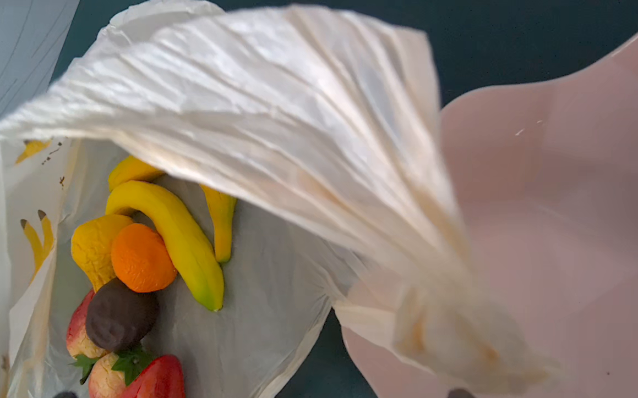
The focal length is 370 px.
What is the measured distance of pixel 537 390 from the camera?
187 mm

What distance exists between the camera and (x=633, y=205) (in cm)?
19.1

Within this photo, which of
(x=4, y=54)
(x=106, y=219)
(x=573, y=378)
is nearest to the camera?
(x=573, y=378)

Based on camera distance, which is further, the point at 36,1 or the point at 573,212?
the point at 36,1

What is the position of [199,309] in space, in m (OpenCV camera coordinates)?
(-0.103, 0.089, 0.302)

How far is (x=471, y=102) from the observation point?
18.3cm

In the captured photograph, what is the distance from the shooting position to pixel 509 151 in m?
0.196

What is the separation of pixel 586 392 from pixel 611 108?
0.115 metres

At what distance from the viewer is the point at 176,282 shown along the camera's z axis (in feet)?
1.038

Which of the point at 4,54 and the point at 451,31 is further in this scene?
the point at 4,54

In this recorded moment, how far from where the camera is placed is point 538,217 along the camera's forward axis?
20.2 cm

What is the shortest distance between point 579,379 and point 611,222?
0.067 metres

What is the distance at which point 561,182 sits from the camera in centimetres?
19.9

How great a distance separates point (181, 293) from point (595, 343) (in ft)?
0.894

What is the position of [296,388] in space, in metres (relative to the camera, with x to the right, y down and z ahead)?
(-0.017, 0.123, 0.255)

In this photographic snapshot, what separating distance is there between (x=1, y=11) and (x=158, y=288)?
0.497 metres

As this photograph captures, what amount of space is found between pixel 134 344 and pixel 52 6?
1.726ft

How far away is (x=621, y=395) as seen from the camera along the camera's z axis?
0.183 meters

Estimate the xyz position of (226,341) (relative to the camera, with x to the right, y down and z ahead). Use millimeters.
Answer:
(-75, 106, 285)

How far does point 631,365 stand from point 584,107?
0.342 feet

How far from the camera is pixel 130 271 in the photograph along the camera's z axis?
0.276m

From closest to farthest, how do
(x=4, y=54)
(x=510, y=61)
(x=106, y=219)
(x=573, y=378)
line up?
(x=573, y=378) < (x=510, y=61) < (x=106, y=219) < (x=4, y=54)
